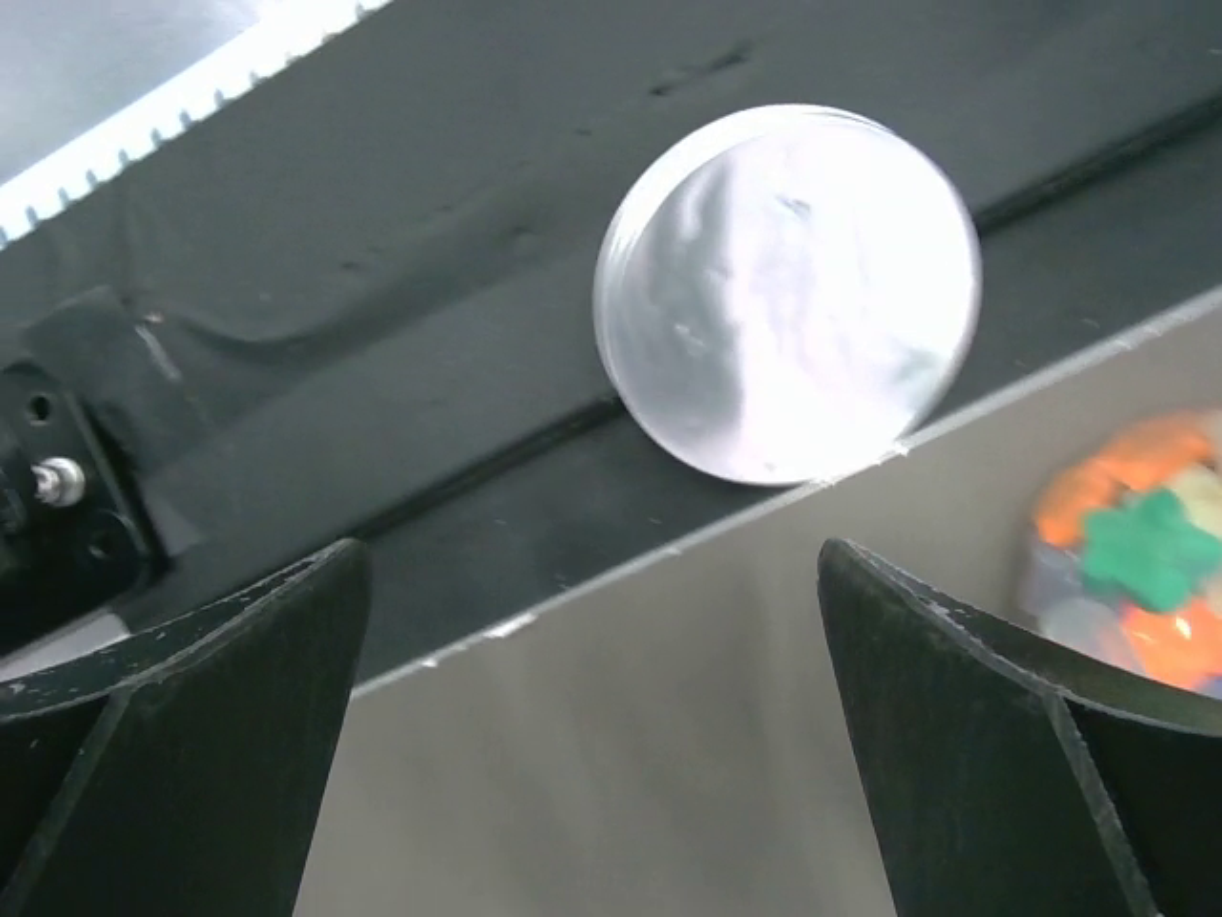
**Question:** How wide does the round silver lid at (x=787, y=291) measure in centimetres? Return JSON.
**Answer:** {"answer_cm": 9}

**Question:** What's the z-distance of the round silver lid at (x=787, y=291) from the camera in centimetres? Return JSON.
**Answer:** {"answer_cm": 17}

